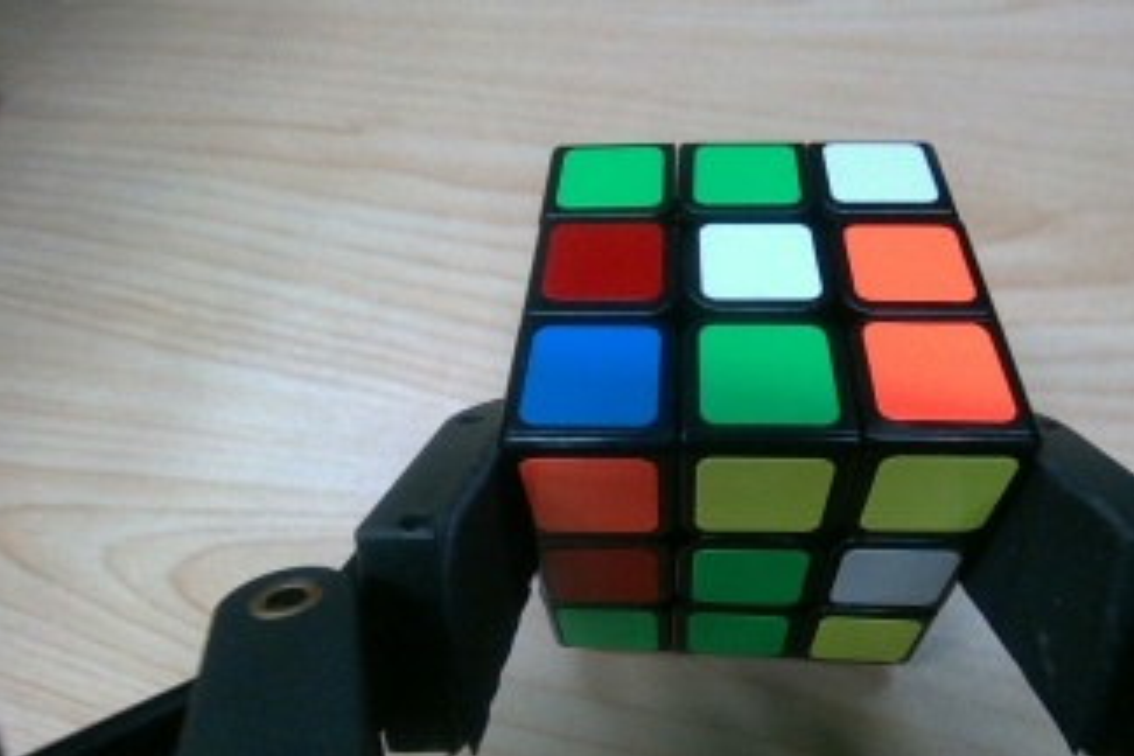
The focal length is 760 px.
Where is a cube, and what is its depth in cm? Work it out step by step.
Pixel: (771, 432)
Endpoints: (509, 402), (1023, 402)
Span in pixels = 1023 - 509 = 514 px
True span: about 5.1 cm
Depth = focal length * true span / span in pixels = 760 * 5.1 / 514 = 7.5 cm
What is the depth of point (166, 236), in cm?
19.3
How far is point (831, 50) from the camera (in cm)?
22.4
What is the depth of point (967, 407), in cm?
7.4
